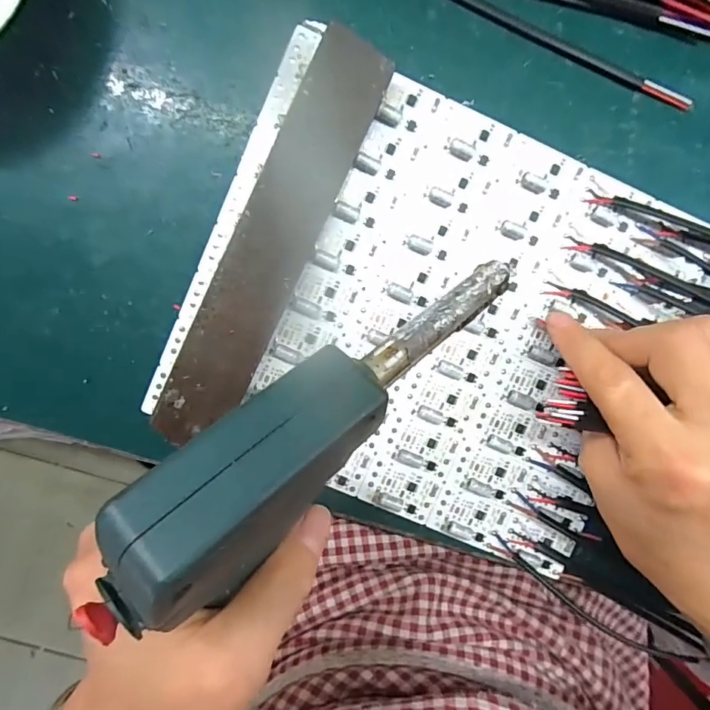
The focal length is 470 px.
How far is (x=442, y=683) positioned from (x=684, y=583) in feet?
0.501

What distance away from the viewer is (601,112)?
0.772 ft

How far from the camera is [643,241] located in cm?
24.0

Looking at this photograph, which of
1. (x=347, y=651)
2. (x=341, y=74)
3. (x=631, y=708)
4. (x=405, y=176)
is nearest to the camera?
(x=341, y=74)

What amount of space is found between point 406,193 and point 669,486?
0.169 m

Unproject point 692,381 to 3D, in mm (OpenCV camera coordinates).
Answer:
(127, 10, 176)

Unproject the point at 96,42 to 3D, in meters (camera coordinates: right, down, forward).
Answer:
(-0.123, -0.148, 0.223)

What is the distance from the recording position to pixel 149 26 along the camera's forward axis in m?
0.223

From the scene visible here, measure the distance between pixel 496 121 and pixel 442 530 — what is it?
0.211 meters

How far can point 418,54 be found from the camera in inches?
8.98

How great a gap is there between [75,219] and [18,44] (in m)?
0.082

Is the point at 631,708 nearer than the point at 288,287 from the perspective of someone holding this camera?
No

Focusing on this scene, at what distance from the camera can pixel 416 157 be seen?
0.761ft

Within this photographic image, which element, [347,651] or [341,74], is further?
[347,651]

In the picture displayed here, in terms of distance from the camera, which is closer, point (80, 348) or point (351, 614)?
point (80, 348)

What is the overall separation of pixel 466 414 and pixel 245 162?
168 millimetres

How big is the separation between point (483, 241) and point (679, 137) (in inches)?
4.48

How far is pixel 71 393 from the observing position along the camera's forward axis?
23.7cm

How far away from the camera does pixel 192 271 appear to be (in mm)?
232

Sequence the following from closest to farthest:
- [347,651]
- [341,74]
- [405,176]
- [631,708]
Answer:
[341,74] → [405,176] → [347,651] → [631,708]

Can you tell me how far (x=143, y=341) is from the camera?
0.769 ft

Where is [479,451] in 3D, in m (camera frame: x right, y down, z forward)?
(0.065, 0.051, 0.247)

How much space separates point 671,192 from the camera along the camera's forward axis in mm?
242
